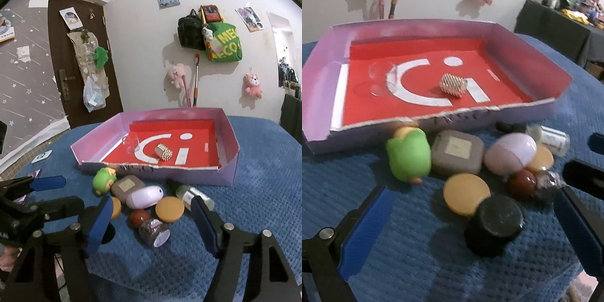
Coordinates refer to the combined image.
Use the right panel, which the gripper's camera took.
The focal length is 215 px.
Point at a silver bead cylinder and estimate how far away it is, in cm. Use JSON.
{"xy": [451, 84], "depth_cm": 28.1}
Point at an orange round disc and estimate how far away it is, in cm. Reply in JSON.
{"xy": [467, 193], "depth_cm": 16.7}
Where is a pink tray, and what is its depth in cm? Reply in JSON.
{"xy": [313, 80], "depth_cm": 19.8}
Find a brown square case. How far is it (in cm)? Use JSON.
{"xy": [458, 152], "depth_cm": 19.6}
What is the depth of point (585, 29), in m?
1.033
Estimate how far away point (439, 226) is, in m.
0.157
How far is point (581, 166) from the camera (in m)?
0.123
